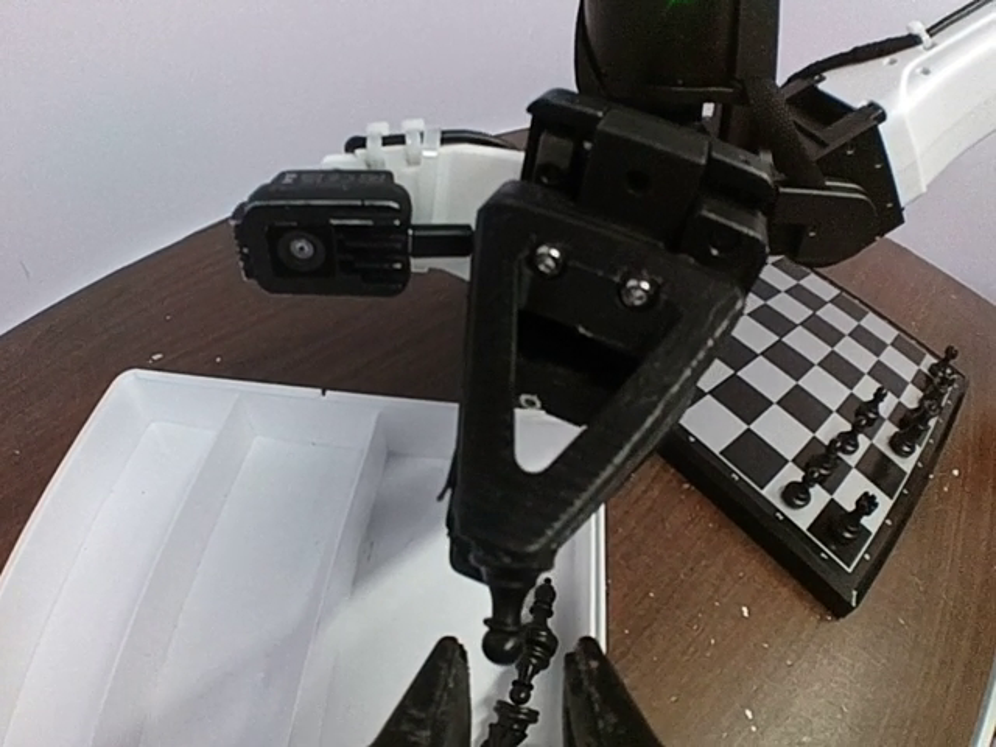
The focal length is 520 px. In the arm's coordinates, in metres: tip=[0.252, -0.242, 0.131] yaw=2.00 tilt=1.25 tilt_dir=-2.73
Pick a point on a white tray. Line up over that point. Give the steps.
White tray: at (226, 576)
Going straight down, the gripper lands at: (517, 659)
Error right in the picture ≈ -0.131 m
Error up in the picture ≈ 0.061 m
Picture right, in the arm's axes = (cos(yaw), sin(yaw)) = (cos(2.00), sin(2.00)) = (-0.416, 0.909)
Picture up, in the arm's axes = (-sin(yaw), cos(yaw)) = (-0.909, -0.416)
Move = error right × picture right + error up × picture up = -0.131 × (-0.416, 0.909) + 0.061 × (-0.909, -0.416) = (-0.001, -0.144) m
Goal = tip + move = (0.252, -0.242) + (-0.001, -0.144) = (0.251, -0.386) m
Distance to move = √((-0.001)² + (-0.144)²) = 0.144 m
Lined up before the move (within 0.02 m)? 0.144 ≥ 0.02, so no
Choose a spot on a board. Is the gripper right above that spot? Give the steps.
Board: at (806, 354)
Going straight down, the gripper lands at: (517, 659)
Error right in the picture ≈ 0.210 m
Error up in the picture ≈ 0.227 m
Picture right, in the arm's axes = (cos(yaw), sin(yaw)) = (cos(2.00), sin(2.00)) = (-0.416, 0.909)
Picture up, in the arm's axes = (-sin(yaw), cos(yaw)) = (-0.909, -0.416)
Move = error right × picture right + error up × picture up = 0.210 × (-0.416, 0.909) + 0.227 × (-0.909, -0.416) = (-0.294, 0.096) m
Goal = tip + move = (0.252, -0.242) + (-0.294, 0.096) = (-0.042, -0.146) m
Distance to move = √((-0.294)² + 0.096²) = 0.309 m
Lined up (within 0.02 m)? 0.309 ≥ 0.02, so no
